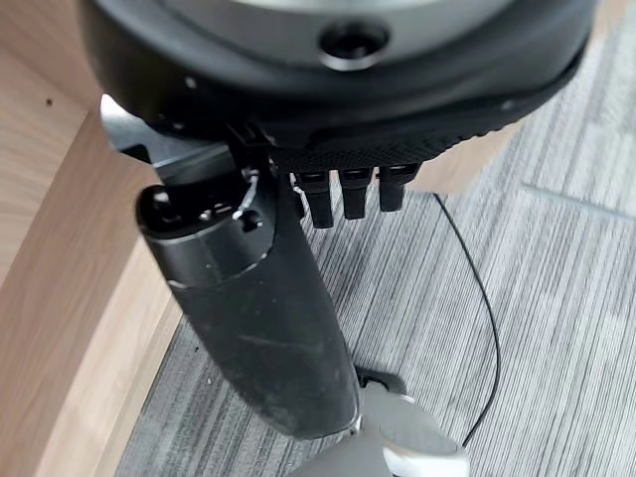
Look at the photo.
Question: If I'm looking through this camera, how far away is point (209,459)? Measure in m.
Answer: It's 0.547 metres away.

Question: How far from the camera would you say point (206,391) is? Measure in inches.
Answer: 22.3 inches.

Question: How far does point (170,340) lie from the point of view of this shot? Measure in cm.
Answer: Depth: 58.6 centimetres.

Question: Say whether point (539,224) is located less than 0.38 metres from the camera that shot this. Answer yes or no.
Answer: No.

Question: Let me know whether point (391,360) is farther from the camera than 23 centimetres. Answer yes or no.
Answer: Yes.

